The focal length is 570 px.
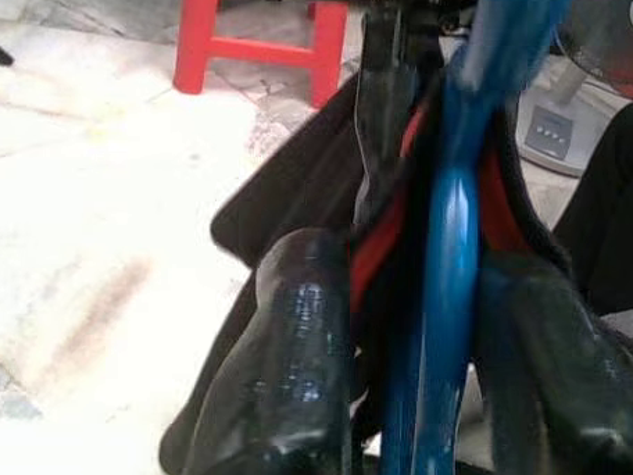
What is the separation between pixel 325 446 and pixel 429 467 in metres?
0.05

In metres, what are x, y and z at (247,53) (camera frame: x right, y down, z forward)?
(-0.131, -0.352, 1.067)

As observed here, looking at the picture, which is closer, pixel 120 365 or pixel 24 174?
pixel 120 365

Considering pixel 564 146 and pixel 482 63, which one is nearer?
pixel 482 63

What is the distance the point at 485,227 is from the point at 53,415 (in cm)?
79.0

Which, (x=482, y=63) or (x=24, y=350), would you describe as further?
(x=24, y=350)

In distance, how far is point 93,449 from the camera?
74.1 centimetres

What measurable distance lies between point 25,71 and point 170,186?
386 mm

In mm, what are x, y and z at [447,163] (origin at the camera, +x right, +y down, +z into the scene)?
(20, -11, 84)

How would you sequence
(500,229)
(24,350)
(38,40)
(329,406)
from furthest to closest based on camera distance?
(38,40) → (24,350) → (500,229) → (329,406)

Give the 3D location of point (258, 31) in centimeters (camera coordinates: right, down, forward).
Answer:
(-13.2, -47.6, 128.3)

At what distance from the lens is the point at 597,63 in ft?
3.33

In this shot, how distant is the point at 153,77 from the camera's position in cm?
113.7

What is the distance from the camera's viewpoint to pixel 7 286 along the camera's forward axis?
843 millimetres

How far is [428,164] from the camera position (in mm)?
92

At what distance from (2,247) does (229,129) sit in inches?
17.12

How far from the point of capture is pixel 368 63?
0.16 metres

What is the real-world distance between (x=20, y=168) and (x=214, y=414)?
40.44 inches

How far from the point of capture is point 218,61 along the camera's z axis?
120.0 centimetres

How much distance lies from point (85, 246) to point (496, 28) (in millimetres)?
915

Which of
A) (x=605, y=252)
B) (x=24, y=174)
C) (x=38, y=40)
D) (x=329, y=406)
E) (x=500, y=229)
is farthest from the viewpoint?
(x=38, y=40)

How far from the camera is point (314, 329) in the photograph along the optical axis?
69 mm

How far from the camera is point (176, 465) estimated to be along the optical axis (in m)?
0.72
